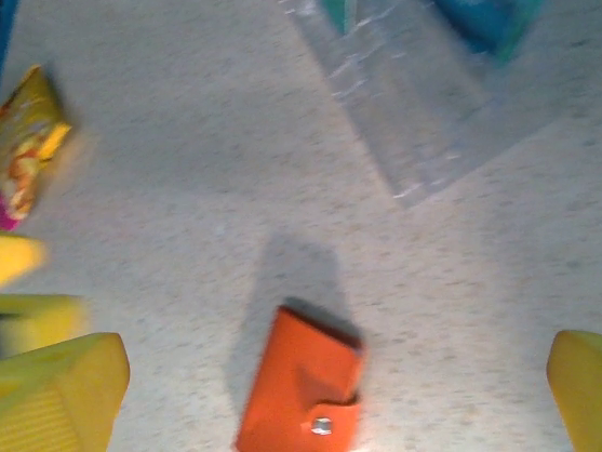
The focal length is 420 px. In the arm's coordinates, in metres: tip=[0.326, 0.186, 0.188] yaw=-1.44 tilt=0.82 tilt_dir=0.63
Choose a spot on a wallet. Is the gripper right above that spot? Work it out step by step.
Wallet: at (303, 406)
Where the gripper would land: (475, 319)
Offset right in the picture ≈ -0.109 m
Offset up in the picture ≈ -0.054 m
Picture right, in the arm's axes = (cos(yaw), sin(yaw)) = (cos(-1.44), sin(-1.44)) = (0.130, -0.991)
Picture up, in the arm's axes = (-sin(yaw), cos(yaw)) = (0.991, 0.130)
Move = offset right * picture right + offset up * picture up = -0.109 * (0.130, -0.991) + (-0.054) * (0.991, 0.130) = (-0.068, 0.101) m
New position = tip + move = (0.326, 0.186) + (-0.068, 0.101) = (0.258, 0.287) m
Length of the move = sqrt((-0.068)^2 + 0.101^2) = 0.122 m
Lined up (within 0.02 m)? 0.122 >= 0.02, so no
